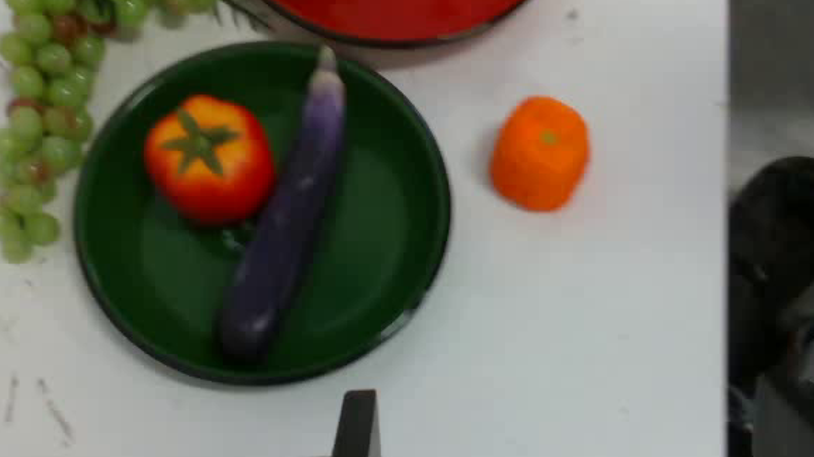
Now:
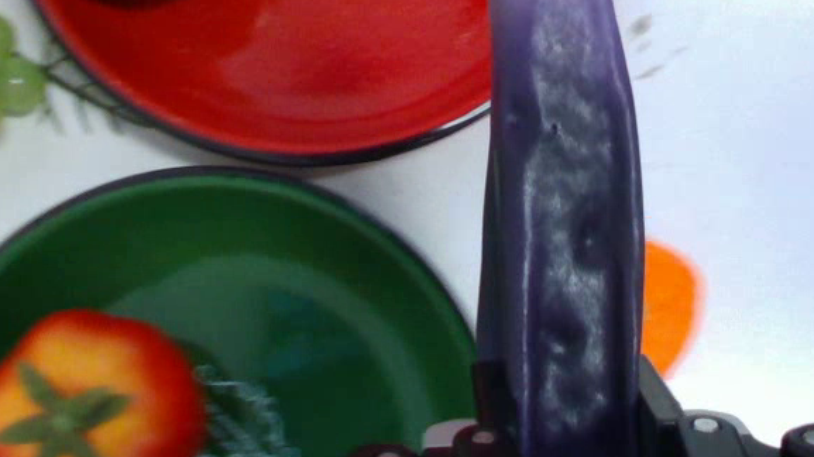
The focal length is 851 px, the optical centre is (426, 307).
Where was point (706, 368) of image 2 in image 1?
[586, 214]
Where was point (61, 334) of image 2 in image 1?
[204, 100]
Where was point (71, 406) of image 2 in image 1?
[206, 132]
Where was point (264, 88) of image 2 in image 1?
[345, 15]
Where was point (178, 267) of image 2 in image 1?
[274, 105]
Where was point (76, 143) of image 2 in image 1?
[227, 31]
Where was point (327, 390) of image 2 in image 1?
[350, 190]
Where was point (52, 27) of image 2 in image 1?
out of view
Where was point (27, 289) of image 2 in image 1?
[186, 94]
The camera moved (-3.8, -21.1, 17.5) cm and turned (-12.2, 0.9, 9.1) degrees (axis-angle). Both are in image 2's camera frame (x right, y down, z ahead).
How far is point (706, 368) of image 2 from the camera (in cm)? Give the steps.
In image 1: (586, 214)
Lens distortion: small
Corrected for the turn = (586, 214) rotated by (12.2, -0.9, -9.1) degrees = (548, 0)
Disparity in y = 0 - 368 = -368 px
Pixels from centre = 0 - 307 = -307 px
Depth = (focal length · move down - pixels from centre · move ahead) / disparity = (851 · (-21.1) - (-307) · 17.5) / (-368) = (-17956.1 - (-5372.5)) / (-368) = -12583.6 / (-368) = 34.2 cm
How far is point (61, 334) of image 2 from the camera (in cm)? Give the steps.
In image 1: (204, 100)
Lens distortion: small
Corrected for the turn = (204, 100) rotated by (12.2, -0.9, -9.1) degrees = (125, -63)
Disparity in y = -63 - 334 = -397 px
Pixels from centre = -63 - 307 = -370 px
Depth = (focal length · move down - pixels from centre · move ahead) / disparity = (851 · (-21.1) - (-370) · 17.5) / (-397) = (-17956.1 - (-6475)) / (-397) = -11481.1 / (-397) = 28.9 cm
